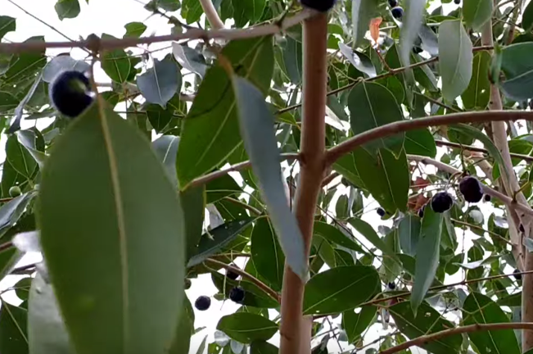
the tree branch @ <247, 277> distance from viewpoint:
547 mm
point <327, 303> or the green leaf @ <268, 171> in front:
the green leaf @ <268, 171>
camera-to-point <189, 10> distance:
669 mm
the tree branch @ <247, 277> distance from the green leaf @ <268, 171>:
256 mm
camera depth of point <304, 206>:
407 mm
point <318, 82> camera distance:
384 mm
measured distance point <189, 10> to point <304, 206>:
305 mm
